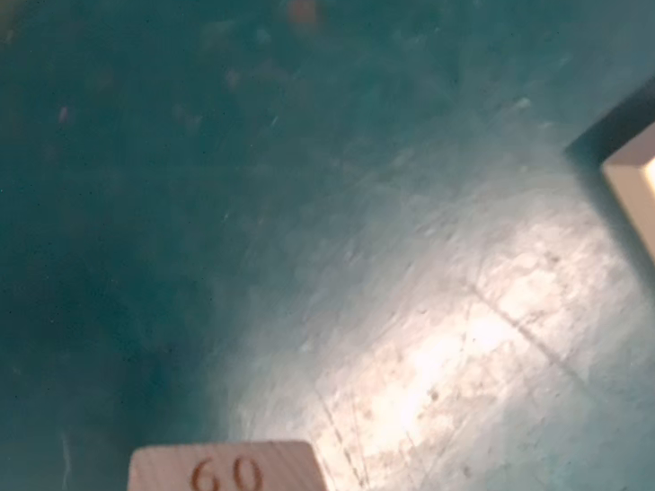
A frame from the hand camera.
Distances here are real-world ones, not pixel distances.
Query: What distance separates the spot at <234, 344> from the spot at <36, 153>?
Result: approximately 0.060m
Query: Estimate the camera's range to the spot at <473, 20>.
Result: approximately 0.138m
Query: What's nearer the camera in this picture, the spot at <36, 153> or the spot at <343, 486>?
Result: the spot at <36, 153>
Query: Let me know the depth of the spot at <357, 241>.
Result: approximately 0.141m
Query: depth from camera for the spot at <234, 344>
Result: approximately 0.139m
